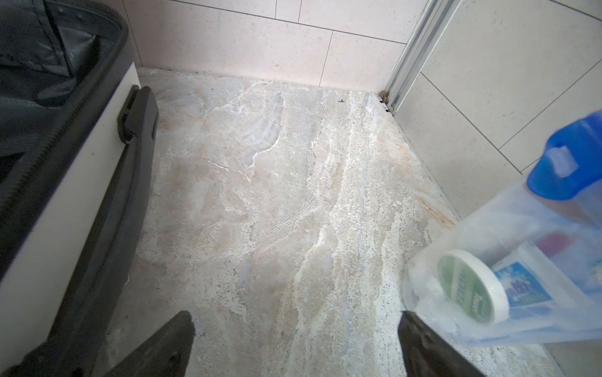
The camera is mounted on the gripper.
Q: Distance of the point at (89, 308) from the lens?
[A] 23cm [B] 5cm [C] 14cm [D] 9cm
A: [D] 9cm
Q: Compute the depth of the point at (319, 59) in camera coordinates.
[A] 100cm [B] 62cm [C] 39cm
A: [C] 39cm
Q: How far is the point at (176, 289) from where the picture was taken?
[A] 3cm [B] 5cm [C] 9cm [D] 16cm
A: [D] 16cm
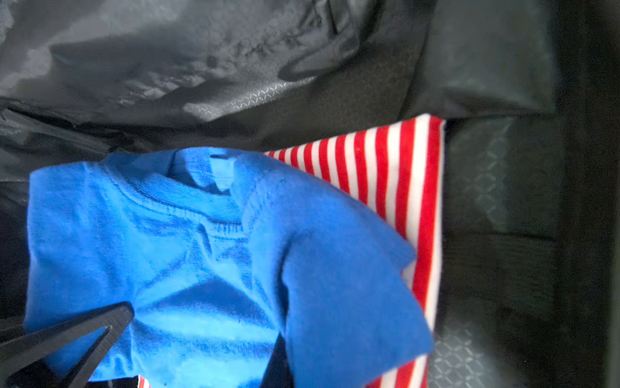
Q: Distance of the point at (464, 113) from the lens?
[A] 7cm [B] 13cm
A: [A] 7cm
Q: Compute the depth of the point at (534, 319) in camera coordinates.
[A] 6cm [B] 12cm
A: [A] 6cm
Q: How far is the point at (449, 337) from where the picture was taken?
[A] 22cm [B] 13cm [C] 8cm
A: [C] 8cm
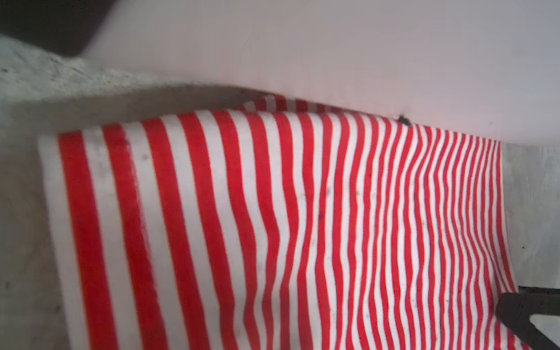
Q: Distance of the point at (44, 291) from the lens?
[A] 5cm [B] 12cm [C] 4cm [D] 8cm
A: [D] 8cm
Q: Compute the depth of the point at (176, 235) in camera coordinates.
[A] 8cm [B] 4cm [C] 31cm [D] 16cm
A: [A] 8cm
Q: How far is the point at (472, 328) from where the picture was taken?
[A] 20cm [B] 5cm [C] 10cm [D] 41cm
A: [A] 20cm
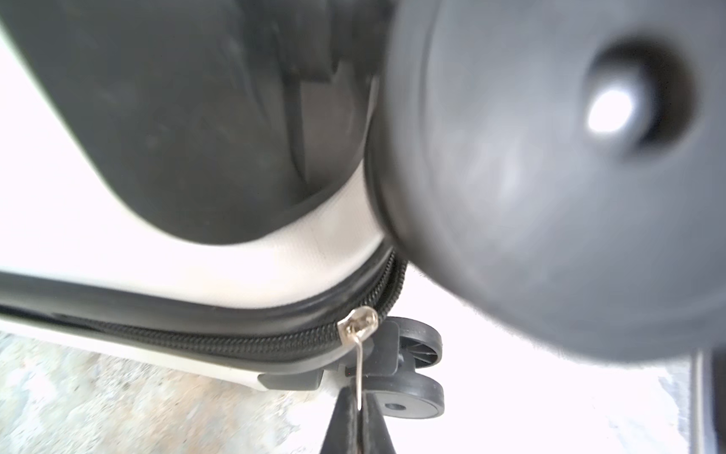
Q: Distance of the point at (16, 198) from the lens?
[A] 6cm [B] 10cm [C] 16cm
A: [A] 6cm
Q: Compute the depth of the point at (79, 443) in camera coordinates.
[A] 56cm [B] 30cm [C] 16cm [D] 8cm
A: [C] 16cm
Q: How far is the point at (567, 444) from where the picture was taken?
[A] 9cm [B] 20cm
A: [B] 20cm
